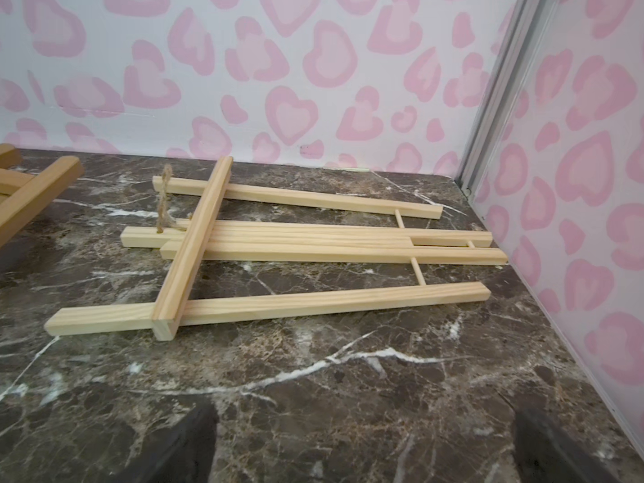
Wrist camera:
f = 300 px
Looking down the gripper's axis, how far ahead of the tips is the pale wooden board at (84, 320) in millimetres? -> 102
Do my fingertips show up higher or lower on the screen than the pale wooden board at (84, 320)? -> lower
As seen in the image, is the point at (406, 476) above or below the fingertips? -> below
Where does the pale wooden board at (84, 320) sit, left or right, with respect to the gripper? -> left
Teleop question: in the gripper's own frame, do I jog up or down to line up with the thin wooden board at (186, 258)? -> down
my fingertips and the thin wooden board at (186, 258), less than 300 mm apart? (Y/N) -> Y
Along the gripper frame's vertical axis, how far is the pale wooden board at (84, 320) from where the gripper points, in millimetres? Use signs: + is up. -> -48
